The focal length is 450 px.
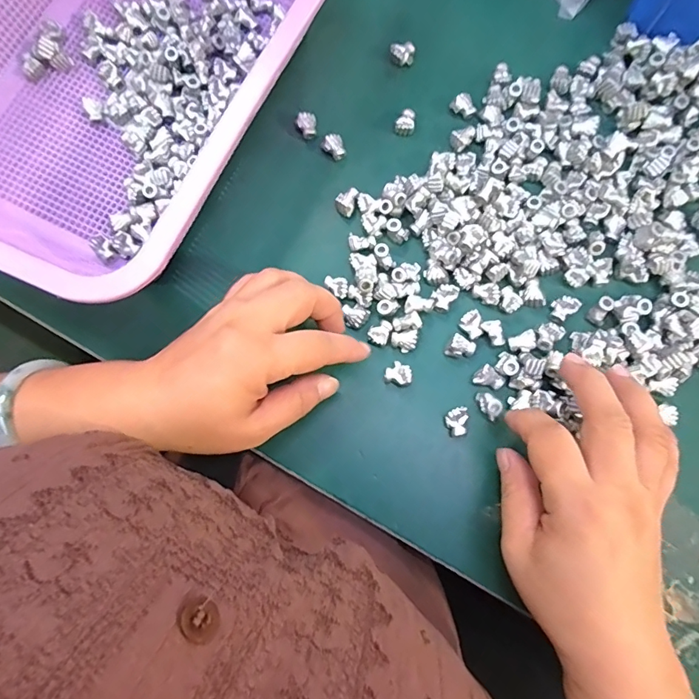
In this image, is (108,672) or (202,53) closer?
(108,672)

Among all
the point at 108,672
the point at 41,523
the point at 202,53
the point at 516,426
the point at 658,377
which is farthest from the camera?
the point at 202,53

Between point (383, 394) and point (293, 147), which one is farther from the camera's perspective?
point (293, 147)

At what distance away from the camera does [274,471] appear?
0.959 feet

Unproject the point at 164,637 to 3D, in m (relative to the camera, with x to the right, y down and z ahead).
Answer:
(-0.058, 0.090, 0.142)

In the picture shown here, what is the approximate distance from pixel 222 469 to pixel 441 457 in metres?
0.14

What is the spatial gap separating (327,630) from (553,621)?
110 millimetres

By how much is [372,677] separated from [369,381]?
16.2 cm

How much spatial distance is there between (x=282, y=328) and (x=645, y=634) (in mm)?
222

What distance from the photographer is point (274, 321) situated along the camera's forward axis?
24.0 centimetres

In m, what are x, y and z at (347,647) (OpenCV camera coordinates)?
(-0.001, 0.113, 0.171)

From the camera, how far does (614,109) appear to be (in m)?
0.32

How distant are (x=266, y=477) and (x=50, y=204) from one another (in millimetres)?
237

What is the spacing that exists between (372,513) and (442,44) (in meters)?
0.35

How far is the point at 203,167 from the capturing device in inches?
9.33

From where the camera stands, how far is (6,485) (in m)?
0.16

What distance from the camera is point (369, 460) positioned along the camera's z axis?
0.925ft

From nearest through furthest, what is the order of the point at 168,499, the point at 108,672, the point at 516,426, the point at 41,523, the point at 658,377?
1. the point at 108,672
2. the point at 41,523
3. the point at 168,499
4. the point at 516,426
5. the point at 658,377

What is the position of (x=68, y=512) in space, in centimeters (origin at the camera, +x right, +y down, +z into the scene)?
(-9.9, 5.8, 16.0)

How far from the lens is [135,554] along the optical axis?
0.16 metres

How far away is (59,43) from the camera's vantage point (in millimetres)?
324

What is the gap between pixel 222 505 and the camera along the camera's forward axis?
8.02 inches

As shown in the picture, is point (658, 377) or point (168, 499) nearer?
point (168, 499)
